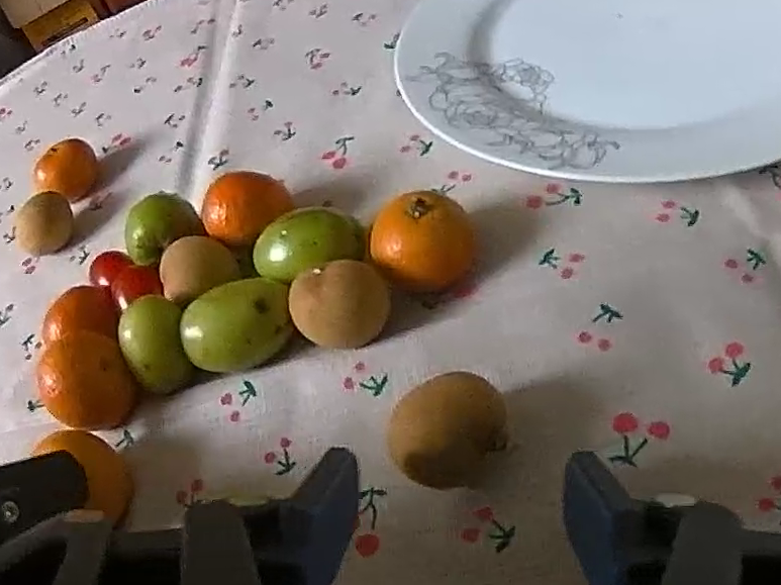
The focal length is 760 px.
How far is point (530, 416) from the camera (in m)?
0.193
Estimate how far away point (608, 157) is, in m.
0.232
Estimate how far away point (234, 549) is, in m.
0.081
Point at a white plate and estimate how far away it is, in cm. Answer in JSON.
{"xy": [650, 35], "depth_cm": 28.5}
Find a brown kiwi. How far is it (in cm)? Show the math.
Pixel: (448, 430)
Endpoints: (403, 473), (492, 385)
Apparent size = √((492 - 403)² + (473 - 385)²) = 125 px
Real size ≈ 3.0 cm
Distance from the camera = focal length · real size / apparent size = 760 · 3.0 / 125 = 18.2 cm
